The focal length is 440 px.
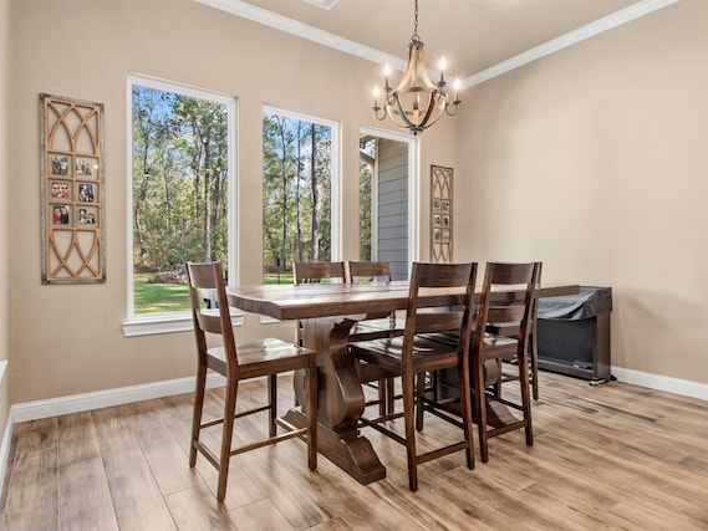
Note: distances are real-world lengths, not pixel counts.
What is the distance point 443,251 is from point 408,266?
51cm

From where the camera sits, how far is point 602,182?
3800 millimetres

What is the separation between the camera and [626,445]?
2380 millimetres

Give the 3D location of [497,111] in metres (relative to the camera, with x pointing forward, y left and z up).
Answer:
(4.67, -1.50, 1.63)

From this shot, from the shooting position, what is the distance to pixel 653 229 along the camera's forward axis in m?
3.48

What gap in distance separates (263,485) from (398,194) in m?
3.38

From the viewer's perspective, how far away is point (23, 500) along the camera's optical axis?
1.76 m

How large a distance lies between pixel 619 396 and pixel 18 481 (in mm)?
3680

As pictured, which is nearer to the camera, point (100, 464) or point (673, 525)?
point (673, 525)

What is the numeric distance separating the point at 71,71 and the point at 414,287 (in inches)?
103

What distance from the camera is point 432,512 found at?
5.67 feet

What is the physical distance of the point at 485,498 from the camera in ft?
6.05

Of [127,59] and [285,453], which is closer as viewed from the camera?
[285,453]

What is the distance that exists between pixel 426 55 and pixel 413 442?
366cm

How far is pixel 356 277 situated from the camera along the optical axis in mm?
3377

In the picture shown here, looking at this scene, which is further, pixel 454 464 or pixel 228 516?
pixel 454 464

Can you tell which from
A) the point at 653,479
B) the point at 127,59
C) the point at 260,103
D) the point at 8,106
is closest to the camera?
the point at 653,479

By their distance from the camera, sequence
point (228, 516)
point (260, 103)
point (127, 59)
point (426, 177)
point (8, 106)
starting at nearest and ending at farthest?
1. point (228, 516)
2. point (8, 106)
3. point (127, 59)
4. point (260, 103)
5. point (426, 177)

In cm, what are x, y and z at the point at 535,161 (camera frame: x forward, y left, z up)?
(433, -177, 102)

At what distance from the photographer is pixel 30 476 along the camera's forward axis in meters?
1.94

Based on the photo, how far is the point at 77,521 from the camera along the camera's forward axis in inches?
64.2

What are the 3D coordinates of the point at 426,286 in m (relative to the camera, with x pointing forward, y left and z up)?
(1.87, -0.30, -0.09)

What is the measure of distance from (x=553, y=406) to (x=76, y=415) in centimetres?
310
